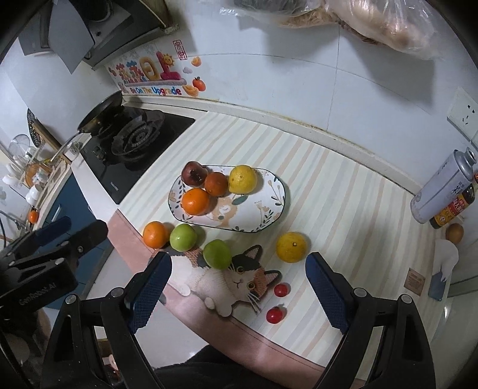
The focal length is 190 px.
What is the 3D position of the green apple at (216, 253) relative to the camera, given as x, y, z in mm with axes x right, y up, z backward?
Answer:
(-39, -93, -339)
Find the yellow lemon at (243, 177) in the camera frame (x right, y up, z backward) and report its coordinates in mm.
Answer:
(11, 54, -380)
